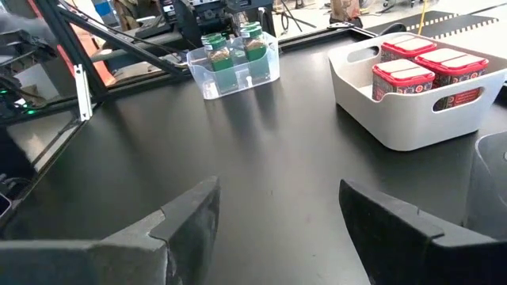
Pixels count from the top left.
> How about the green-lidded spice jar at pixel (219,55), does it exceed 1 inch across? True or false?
True.
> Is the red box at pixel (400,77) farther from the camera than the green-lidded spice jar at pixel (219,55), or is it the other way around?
The green-lidded spice jar.
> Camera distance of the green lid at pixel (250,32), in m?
0.523 meters.
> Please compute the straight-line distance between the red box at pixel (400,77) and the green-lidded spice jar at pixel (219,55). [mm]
354 millimeters.
